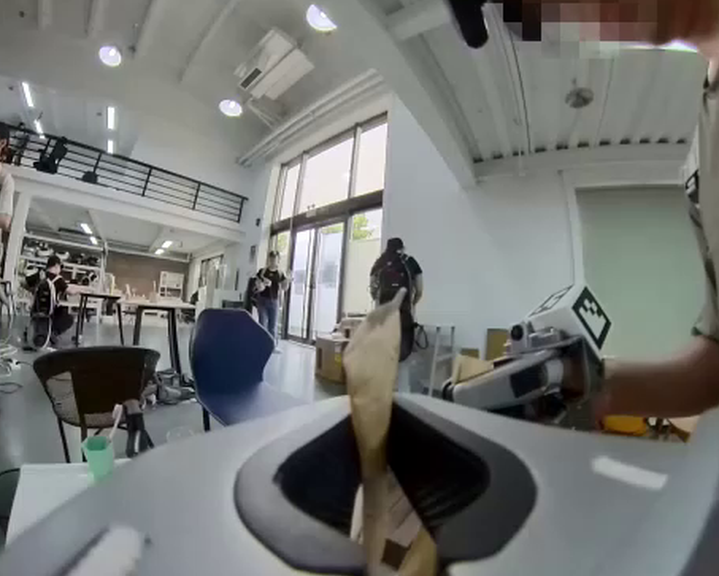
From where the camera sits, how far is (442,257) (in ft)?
8.980

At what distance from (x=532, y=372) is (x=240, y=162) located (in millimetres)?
7330

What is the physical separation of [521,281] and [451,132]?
64.10 inches

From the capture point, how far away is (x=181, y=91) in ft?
13.184

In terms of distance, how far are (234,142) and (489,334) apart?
707.3 cm

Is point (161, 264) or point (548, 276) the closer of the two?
point (548, 276)

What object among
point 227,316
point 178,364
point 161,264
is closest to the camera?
point 227,316

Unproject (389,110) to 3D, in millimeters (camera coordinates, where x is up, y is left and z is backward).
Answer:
(2963, -477, -3405)

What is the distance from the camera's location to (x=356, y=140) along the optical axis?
421.0 cm

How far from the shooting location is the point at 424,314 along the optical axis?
9.174 ft

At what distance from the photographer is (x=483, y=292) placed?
242.2 centimetres

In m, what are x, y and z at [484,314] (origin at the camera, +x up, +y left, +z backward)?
(-0.297, -1.349, -2.385)

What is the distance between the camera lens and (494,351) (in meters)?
2.261

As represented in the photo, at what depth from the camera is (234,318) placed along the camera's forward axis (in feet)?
3.878

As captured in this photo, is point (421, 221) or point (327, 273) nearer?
point (421, 221)

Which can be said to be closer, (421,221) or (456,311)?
(456,311)

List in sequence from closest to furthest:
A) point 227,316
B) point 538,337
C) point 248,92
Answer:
point 538,337, point 227,316, point 248,92

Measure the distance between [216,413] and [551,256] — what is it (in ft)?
9.584

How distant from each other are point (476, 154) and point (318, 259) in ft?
10.759

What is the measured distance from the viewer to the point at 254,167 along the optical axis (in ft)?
19.417

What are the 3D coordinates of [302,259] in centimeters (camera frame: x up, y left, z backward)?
(59.1, 118.8, -488.8)

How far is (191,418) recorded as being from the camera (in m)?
1.416

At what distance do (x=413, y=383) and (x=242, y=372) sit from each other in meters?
1.491
